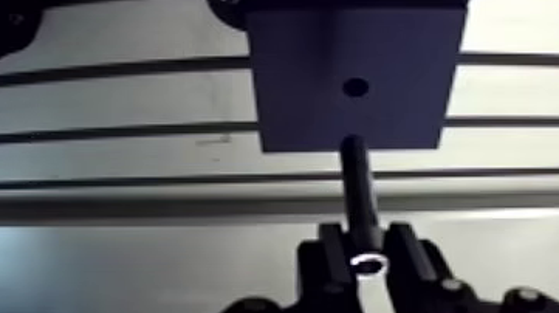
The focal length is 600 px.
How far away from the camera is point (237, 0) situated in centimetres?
25.6

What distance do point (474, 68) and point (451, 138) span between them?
0.06 metres

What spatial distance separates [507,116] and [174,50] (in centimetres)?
19.5

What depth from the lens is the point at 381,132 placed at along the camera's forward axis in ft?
0.77

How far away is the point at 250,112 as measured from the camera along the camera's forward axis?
13.03 inches

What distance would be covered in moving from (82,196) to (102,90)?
4.37 inches

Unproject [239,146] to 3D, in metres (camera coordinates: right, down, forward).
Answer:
(-0.024, -0.006, 0.354)

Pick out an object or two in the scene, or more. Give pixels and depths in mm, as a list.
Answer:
- dark blue block (352, 28): 195 mm

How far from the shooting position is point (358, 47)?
201 mm

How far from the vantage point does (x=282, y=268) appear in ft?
1.49

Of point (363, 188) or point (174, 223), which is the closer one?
point (363, 188)

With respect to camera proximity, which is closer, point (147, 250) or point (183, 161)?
point (183, 161)

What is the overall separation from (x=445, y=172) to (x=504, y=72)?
94 mm

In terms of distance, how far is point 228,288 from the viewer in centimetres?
48.2

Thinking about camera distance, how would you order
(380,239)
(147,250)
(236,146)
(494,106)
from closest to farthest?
1. (380,239)
2. (494,106)
3. (236,146)
4. (147,250)

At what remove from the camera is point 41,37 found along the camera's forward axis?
0.28 m

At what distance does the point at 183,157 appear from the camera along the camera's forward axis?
364 mm

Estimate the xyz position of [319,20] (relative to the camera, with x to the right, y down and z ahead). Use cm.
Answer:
(1.3, -4.5, 19.2)
